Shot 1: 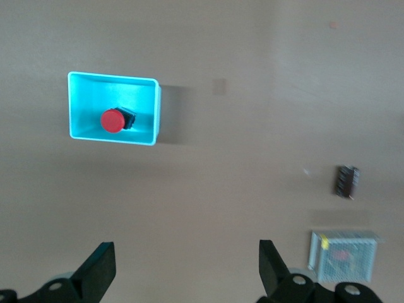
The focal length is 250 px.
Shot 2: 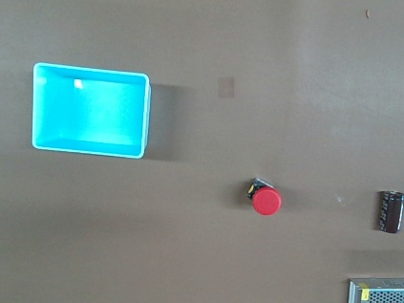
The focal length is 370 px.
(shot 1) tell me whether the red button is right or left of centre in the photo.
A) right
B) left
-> B)
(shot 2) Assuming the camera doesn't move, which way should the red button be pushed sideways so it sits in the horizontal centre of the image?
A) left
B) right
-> A)
